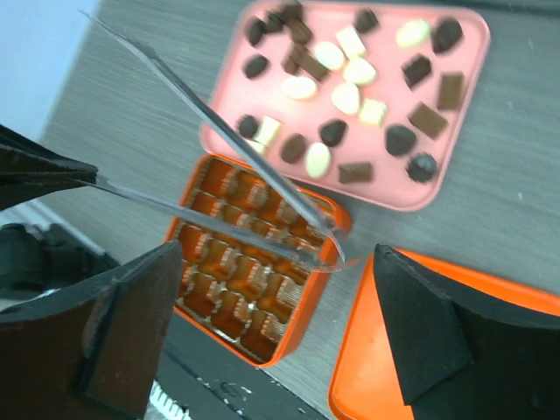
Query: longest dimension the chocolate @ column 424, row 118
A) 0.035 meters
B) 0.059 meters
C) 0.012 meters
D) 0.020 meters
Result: A
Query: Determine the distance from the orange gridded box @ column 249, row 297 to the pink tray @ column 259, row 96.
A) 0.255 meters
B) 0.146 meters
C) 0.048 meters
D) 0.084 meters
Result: A
